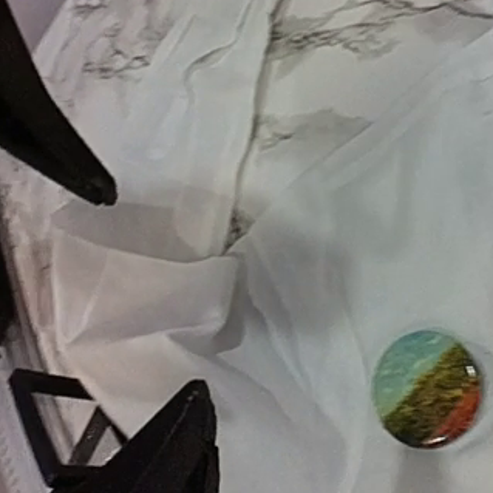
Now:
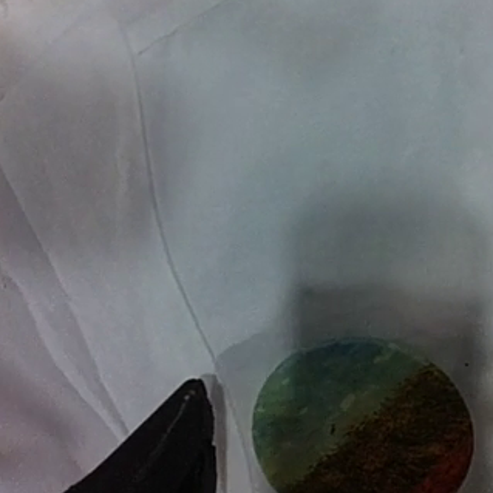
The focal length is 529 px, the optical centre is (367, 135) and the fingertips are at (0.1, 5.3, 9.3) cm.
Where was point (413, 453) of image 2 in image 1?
[447, 394]
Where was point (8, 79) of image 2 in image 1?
[262, 207]
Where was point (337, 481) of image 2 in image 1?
[409, 412]
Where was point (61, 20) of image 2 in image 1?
[290, 175]
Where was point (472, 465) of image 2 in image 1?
[479, 406]
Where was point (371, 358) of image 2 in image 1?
[430, 340]
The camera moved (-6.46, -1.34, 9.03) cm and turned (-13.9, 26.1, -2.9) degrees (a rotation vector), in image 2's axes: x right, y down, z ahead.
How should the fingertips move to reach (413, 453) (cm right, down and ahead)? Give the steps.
In image 1: (447, 394)
Lens distortion: large, but it mostly cancels out here
With the camera's turn undone = (447, 394) rotated by (13.9, -26.1, 2.9) degrees = (193, 252)
Shift in x = 193 - 413 = -220 px
Pixels from centre = 193 - 367 = -174 px
Depth = (focal length × move right - pixels from centre × move ahead) / shift = (529 × (-6.46) - (-174) × 9.03) / (-220) = (-3417.34 - (-1571.22)) / (-220) = -1846.12 / (-220) = 8.4 cm
Right of the camera ≈ 0.8 cm
Down from the camera ≈ 5.8 cm
From the fingertips = (right, down, depth) - fingertips = (0.8, 5.8, 8.4) - (0.1, 5.3, 9.3) = (0.7, 0.5, -0.9) cm
Between the fingers? yes
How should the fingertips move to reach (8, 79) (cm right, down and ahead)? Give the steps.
In image 1: (262, 207)
Lens distortion: too large to triangulate
Estimated depth ≈ 11.8 cm
Right of the camera ≈ -9.6 cm
Down from the camera ≈ -1.5 cm
From the fingertips = (right, down, depth) - fingertips = (-9.6, -1.5, 11.8) - (0.1, 5.3, 9.3) = (-9.7, -6.8, 2.5) cm
Between the fingers? no
